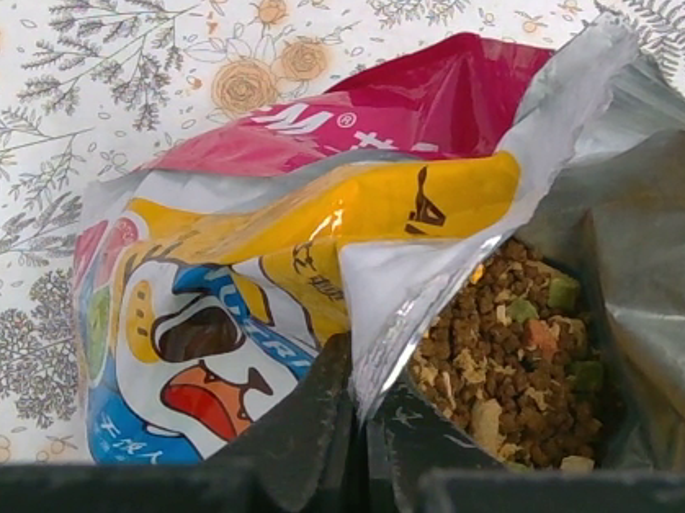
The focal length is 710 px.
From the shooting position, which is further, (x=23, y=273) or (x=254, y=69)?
(x=254, y=69)

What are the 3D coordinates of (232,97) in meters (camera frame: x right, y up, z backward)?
(-0.066, 0.096, -0.429)

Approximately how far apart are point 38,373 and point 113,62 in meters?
0.188

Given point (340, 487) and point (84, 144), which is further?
point (84, 144)

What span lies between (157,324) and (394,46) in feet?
1.037

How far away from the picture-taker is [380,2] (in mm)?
447

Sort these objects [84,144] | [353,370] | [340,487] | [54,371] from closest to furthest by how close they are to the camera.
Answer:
[340,487] < [353,370] < [54,371] < [84,144]

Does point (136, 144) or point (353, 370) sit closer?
point (353, 370)

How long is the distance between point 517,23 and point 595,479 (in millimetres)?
457

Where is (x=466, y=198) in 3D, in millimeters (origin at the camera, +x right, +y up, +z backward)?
(26, 12, -145)

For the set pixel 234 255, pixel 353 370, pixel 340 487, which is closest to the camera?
pixel 340 487

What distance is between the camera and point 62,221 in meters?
0.408

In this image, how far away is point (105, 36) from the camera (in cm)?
43.4

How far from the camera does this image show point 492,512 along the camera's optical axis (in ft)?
0.106

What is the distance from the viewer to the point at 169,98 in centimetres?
42.7

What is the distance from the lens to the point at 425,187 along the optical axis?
0.148 meters

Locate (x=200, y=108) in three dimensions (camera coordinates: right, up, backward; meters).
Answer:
(-0.085, 0.089, -0.426)

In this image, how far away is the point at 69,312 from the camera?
0.396 meters

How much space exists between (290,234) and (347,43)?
1.042 ft

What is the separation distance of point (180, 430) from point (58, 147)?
0.291m

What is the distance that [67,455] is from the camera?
1.250ft

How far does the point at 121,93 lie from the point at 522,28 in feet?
0.831

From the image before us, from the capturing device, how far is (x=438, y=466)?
7.9 centimetres
